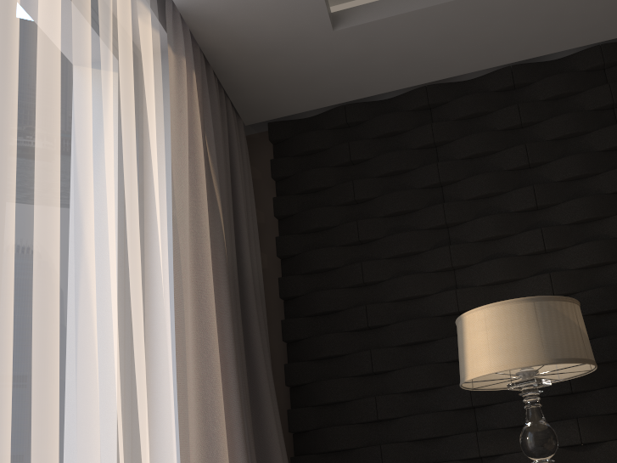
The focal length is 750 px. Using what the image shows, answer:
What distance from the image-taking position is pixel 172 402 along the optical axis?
2.39 m

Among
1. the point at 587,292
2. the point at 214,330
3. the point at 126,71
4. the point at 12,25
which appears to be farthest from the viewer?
the point at 587,292

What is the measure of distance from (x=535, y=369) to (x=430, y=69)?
1.45m

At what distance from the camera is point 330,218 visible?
136 inches

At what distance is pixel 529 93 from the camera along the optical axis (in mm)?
3321

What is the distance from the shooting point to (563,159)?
10.3ft

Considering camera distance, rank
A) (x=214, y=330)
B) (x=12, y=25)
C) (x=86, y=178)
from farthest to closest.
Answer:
1. (x=214, y=330)
2. (x=86, y=178)
3. (x=12, y=25)

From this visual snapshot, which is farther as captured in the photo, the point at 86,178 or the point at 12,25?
the point at 86,178

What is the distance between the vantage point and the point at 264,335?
3.27 m

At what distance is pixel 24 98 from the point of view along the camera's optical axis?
175cm

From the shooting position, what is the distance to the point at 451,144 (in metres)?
3.37

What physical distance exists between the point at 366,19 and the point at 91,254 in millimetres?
1672

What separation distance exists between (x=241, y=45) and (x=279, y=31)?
0.18 meters

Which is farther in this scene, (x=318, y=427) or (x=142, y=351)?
(x=318, y=427)

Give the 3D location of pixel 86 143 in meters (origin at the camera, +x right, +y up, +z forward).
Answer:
(-0.55, 0.22, 1.94)

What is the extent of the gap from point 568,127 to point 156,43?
1.73 meters

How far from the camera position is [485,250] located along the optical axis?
10.4 feet

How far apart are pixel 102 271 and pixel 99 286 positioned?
1.6 inches

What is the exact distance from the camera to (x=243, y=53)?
320cm

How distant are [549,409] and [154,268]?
1.61 m

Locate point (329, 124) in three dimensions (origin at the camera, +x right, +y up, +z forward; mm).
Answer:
(106, 512, 3614)

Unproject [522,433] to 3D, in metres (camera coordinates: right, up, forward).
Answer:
(0.70, -0.67, 2.38)

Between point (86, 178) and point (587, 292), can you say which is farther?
point (587, 292)
